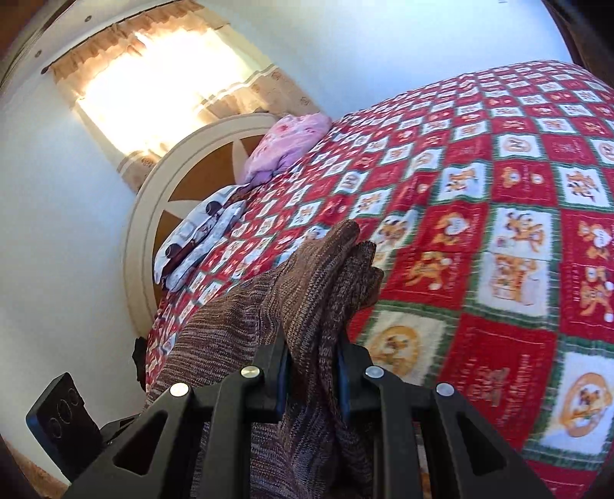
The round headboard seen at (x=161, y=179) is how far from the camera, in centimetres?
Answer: 106.8 cm.
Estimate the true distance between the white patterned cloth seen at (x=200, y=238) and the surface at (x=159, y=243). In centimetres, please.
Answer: 38.5 cm.
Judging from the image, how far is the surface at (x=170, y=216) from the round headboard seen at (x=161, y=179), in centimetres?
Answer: 22.0 cm.
